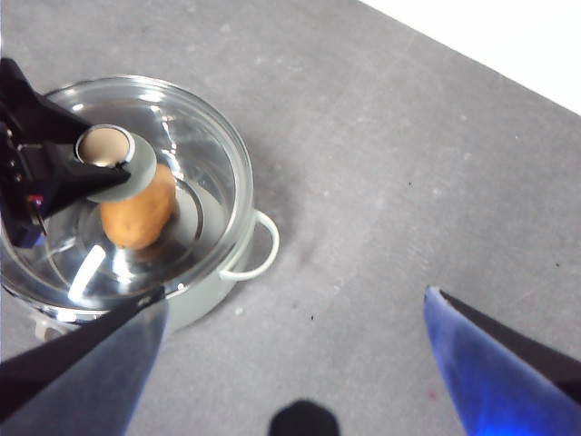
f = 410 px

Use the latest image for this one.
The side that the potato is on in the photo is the left.
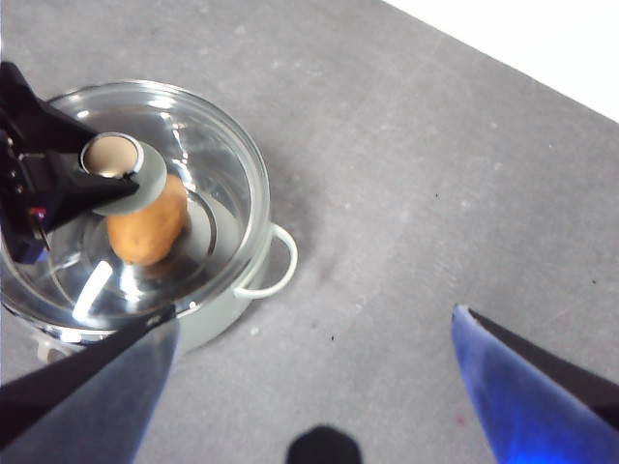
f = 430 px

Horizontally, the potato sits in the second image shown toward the left.
